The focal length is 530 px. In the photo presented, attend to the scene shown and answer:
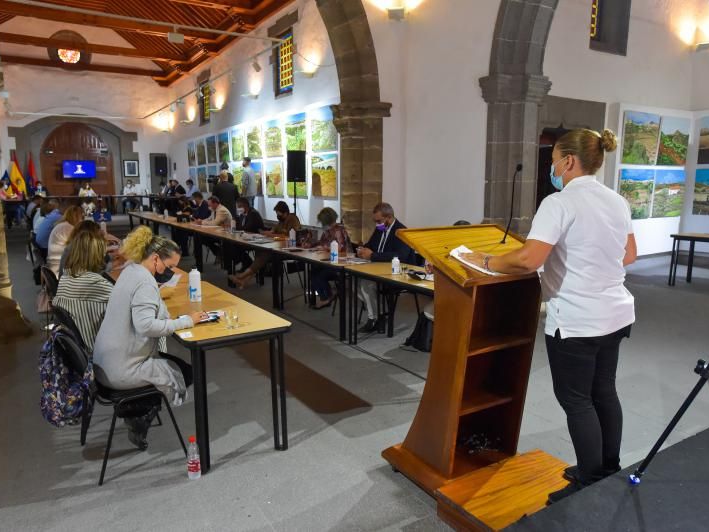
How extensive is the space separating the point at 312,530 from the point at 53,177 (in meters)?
19.3

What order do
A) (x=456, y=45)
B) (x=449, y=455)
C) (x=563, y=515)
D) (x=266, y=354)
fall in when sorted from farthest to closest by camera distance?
(x=456, y=45), (x=266, y=354), (x=449, y=455), (x=563, y=515)

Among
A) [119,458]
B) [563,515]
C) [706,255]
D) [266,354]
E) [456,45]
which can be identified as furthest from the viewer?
[706,255]

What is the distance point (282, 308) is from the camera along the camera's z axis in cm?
656

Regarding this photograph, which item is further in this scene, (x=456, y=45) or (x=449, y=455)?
(x=456, y=45)

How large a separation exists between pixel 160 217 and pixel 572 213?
1053cm

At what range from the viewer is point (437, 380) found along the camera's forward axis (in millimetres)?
2579

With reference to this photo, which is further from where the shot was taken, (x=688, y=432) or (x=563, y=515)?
(x=688, y=432)

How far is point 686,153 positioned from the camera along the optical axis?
10.1 meters

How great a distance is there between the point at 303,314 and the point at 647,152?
696cm

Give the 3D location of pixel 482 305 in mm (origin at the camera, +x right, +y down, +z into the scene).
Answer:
(628, 194, 2601)

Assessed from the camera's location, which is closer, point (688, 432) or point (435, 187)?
point (688, 432)

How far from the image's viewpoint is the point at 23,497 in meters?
2.68

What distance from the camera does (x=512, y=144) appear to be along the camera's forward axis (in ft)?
22.5

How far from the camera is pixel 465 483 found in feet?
8.16

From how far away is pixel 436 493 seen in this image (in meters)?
2.43

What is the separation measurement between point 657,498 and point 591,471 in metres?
0.24

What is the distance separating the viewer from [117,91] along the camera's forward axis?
18.3 m

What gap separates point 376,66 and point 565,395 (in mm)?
6259

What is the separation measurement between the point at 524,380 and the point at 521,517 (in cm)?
74

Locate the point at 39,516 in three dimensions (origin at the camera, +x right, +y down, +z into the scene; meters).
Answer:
(-1.53, 1.22, 2.53)

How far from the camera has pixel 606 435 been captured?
7.49 ft

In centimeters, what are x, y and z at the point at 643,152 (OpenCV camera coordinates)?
(501, -197, 923)
